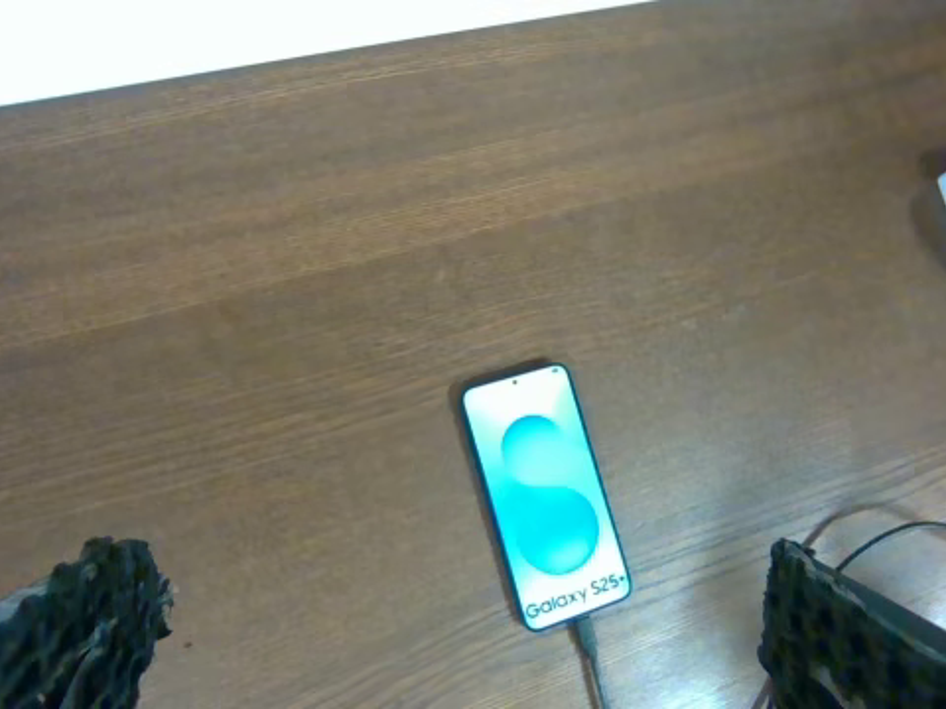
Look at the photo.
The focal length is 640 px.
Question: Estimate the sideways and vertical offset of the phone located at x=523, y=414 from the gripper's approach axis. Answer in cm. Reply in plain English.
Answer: To center the phone located at x=523, y=414 on the tool axis, the gripper moves 3.2 cm to the right and 14.5 cm down.

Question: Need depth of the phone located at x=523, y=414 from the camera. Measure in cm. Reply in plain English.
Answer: In camera coordinates, the phone located at x=523, y=414 has a depth of 41.6 cm.

